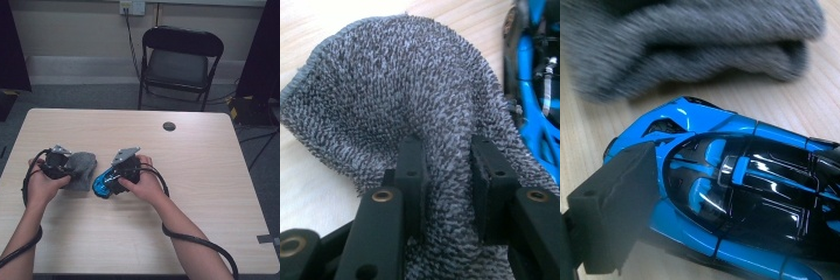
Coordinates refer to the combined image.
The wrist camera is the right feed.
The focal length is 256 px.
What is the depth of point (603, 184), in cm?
6.4
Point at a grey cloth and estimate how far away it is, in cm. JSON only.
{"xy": [683, 45], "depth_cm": 13.3}
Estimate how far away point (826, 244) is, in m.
0.089
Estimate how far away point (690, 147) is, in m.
0.111
